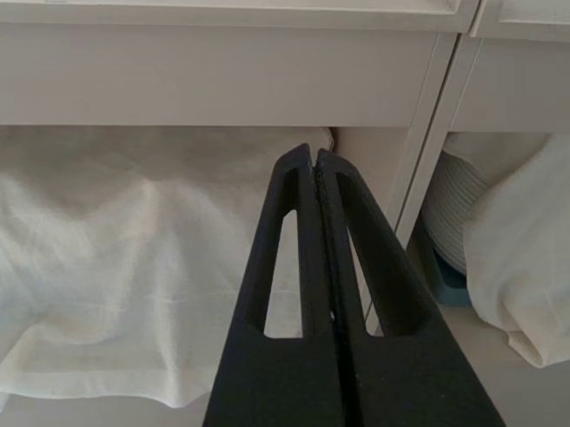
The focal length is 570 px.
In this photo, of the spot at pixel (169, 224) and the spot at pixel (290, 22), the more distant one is the spot at pixel (169, 224).
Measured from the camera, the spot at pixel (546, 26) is 39.9cm away.
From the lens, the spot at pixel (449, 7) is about 39.2cm away.
